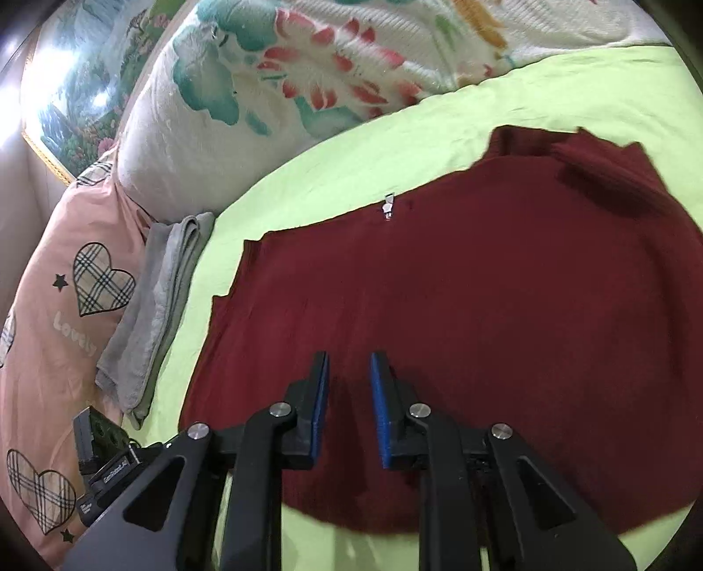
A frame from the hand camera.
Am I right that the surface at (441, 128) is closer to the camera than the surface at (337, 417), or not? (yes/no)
no
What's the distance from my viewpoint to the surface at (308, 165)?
~37.2cm
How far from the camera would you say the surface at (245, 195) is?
~47.3cm
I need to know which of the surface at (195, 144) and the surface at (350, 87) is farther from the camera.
the surface at (195, 144)
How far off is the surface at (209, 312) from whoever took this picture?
~37.5cm
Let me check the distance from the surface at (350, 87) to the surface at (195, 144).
~30.4cm
